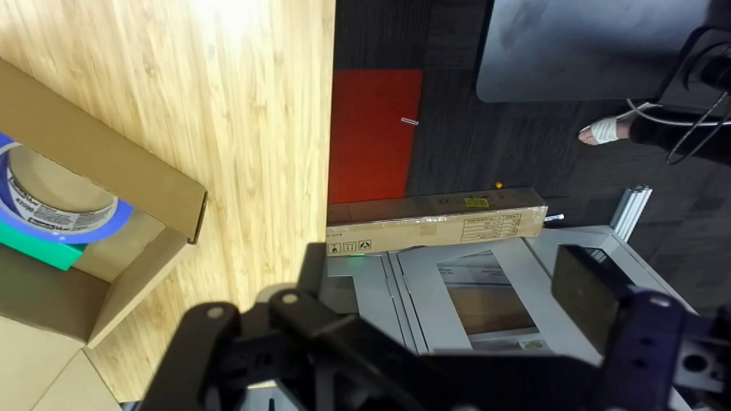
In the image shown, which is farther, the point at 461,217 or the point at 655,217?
the point at 655,217

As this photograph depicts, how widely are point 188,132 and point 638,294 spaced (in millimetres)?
307

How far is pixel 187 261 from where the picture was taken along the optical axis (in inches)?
15.62

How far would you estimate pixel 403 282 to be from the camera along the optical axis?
139.9 cm

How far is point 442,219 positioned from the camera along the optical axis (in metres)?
1.410

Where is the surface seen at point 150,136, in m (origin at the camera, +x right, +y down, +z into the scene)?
(-0.164, -0.054, 0.320)

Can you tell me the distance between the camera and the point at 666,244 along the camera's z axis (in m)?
1.859

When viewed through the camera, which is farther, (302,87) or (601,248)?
(601,248)

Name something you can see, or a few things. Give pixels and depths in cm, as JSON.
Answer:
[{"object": "tape", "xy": [113, 223], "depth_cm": 32.9}]

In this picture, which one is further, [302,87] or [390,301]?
[390,301]

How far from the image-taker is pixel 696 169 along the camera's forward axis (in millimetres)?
1597

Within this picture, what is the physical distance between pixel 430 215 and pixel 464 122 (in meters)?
0.322

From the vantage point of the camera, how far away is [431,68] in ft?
3.940

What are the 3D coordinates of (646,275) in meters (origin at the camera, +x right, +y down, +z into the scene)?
(1.023, 0.250, 1.527)

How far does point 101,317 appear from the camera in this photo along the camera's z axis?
35.5 cm

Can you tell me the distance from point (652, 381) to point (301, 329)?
0.239 ft

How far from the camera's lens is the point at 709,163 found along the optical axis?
159.0 cm

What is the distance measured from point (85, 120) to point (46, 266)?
0.145 m
